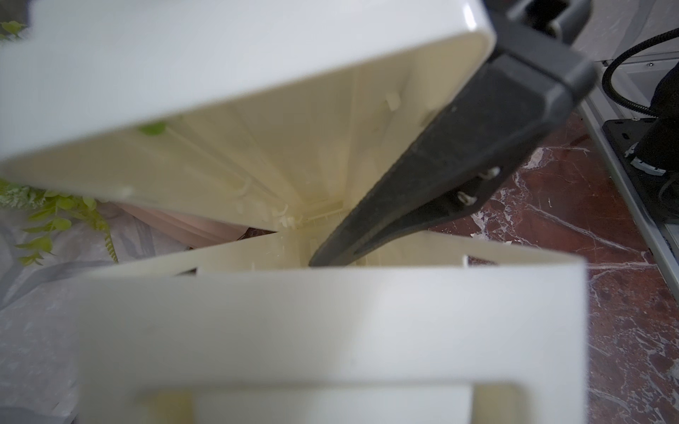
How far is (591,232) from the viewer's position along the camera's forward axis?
319mm

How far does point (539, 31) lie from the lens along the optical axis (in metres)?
0.064

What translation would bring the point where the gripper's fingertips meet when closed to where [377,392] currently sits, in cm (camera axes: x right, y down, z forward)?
(0.7, -1.8, -5.0)

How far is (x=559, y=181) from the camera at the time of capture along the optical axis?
1.241 feet

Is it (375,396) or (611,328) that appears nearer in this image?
(375,396)

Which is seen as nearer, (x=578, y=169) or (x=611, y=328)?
(x=611, y=328)

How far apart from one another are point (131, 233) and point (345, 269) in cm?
53.8

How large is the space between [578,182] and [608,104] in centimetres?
21.5

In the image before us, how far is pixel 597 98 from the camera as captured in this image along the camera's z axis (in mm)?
462

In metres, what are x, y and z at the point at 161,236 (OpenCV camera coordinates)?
(-0.353, 0.047, 0.474)

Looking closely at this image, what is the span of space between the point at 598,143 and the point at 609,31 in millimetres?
296

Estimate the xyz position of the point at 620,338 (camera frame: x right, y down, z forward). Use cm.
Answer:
(29.5, 12.5, 24.8)

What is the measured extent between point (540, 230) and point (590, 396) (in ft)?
0.613

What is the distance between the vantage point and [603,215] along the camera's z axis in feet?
1.077

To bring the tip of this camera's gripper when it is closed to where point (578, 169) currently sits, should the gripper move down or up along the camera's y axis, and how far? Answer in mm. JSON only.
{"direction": "up", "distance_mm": 113}

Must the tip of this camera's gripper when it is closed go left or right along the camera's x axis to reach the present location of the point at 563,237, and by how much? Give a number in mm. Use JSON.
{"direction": "right", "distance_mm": 309}

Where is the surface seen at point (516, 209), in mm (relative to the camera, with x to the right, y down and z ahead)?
(278, -2, 369)

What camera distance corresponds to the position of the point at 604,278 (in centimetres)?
28.3

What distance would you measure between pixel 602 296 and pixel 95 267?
71.0 centimetres

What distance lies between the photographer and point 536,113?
5.5 cm

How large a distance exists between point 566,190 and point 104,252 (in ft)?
2.456

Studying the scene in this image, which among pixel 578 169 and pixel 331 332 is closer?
pixel 331 332

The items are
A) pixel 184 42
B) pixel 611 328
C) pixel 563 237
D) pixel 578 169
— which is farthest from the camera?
pixel 578 169

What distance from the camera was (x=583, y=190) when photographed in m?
0.358

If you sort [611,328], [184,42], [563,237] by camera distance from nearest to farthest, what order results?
[184,42] < [611,328] < [563,237]

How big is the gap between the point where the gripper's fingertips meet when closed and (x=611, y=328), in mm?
341

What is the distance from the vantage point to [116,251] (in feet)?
1.349
